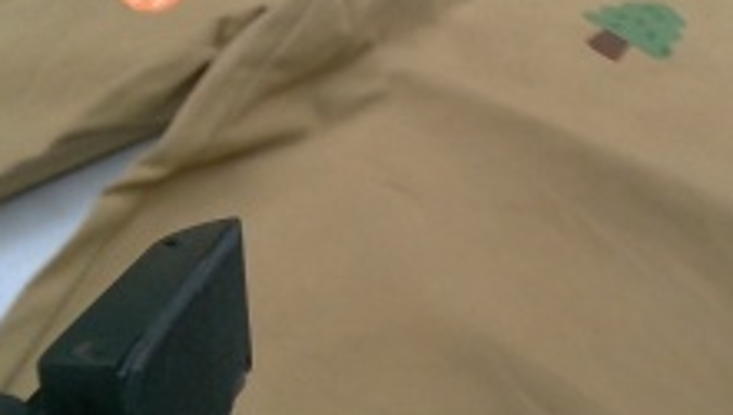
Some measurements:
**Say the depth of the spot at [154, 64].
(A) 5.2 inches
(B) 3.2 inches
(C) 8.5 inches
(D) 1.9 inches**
(C) 8.5 inches

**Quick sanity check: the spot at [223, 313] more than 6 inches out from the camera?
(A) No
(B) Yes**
(A) No

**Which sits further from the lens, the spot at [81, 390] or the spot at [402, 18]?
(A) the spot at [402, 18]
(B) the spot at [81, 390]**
(A) the spot at [402, 18]

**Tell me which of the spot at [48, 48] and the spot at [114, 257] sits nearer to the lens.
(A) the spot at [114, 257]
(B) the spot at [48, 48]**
(A) the spot at [114, 257]

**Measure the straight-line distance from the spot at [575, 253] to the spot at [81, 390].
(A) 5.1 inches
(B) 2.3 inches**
(A) 5.1 inches

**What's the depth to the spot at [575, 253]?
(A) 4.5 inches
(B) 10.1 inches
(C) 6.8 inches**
(C) 6.8 inches

